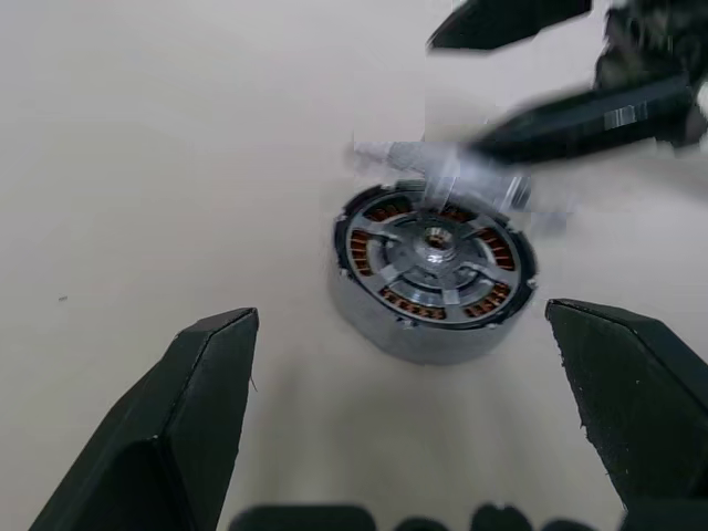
From the lens, the surface at <155, 370> is about 7.1 cm away.
A string stretched from the surface at <462, 362> to the surface at <667, 413> would measure 11.7 cm.
A string stretched from the surface at <155, 370> to the surface at <245, 290> would measure 11.6 cm.
The estimated depth of the surface at <644, 450> from the camera is 7.1 cm.
From the lens, the surface at <464, 311> is about 16.7 cm away.
From the viewpoint of this photo, the surface at <245, 290> is 18.6 cm away.
The depth at the surface at <402, 216> is 19.4 cm.
The distance from the camera to the surface at <462, 362> is 18.1 cm.
